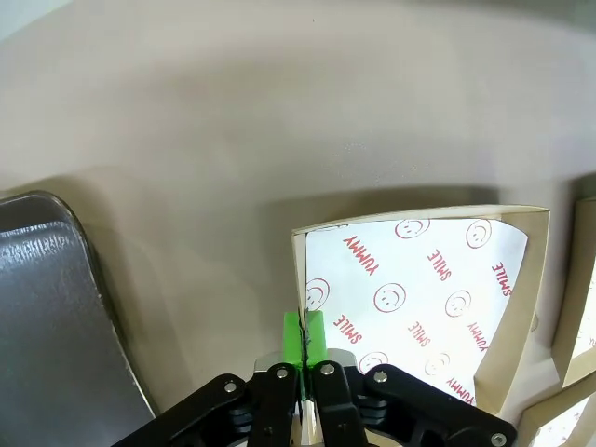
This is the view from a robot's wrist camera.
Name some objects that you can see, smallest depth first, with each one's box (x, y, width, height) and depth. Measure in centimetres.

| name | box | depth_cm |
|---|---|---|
| white printed paper liner | [306, 219, 221, 185] | 17.2 |
| dark metal tray | [0, 192, 153, 255] | 18.1 |

